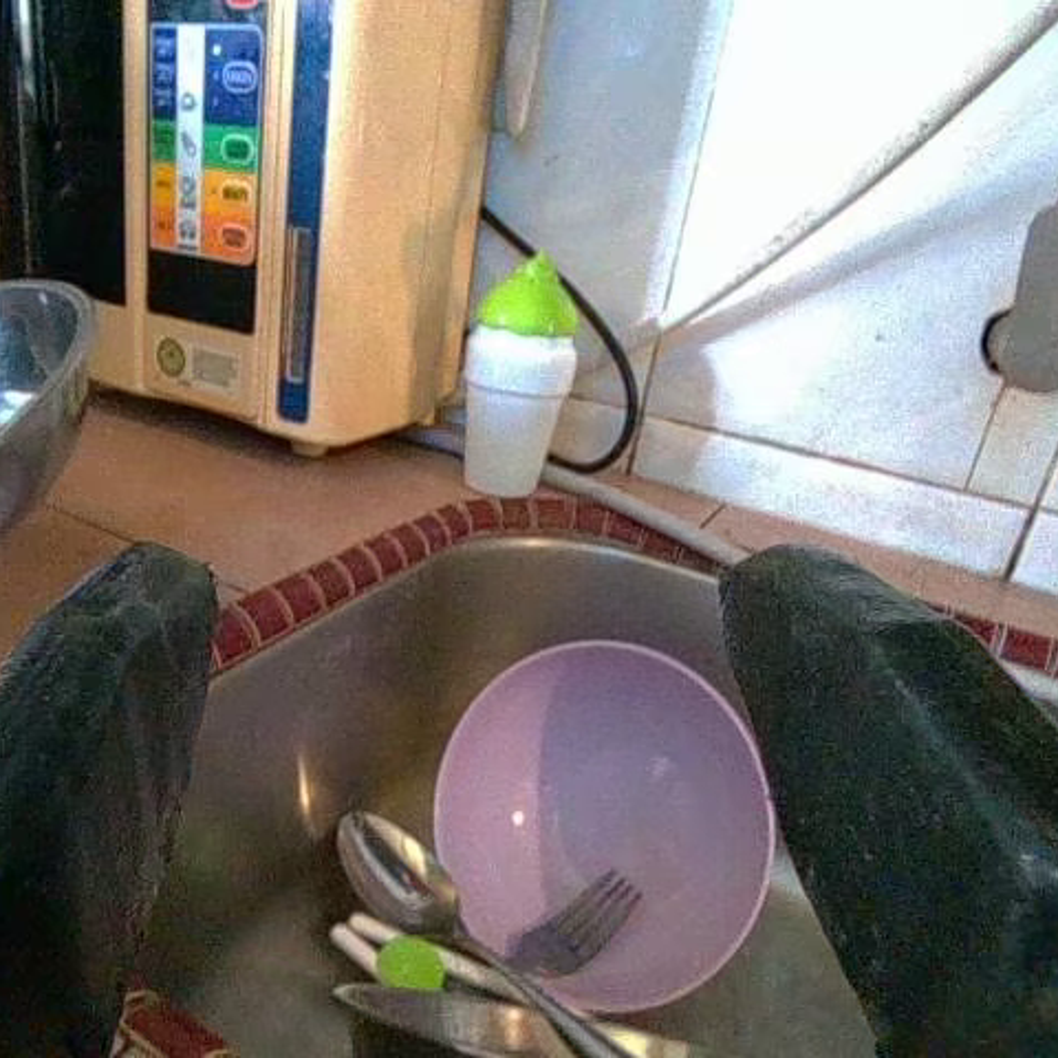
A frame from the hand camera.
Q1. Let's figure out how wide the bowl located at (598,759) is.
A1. Somewhere near 14.3cm.

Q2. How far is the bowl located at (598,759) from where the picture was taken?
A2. Maybe 38.8cm.

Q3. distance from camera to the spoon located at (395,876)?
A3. Close to 37.8cm.

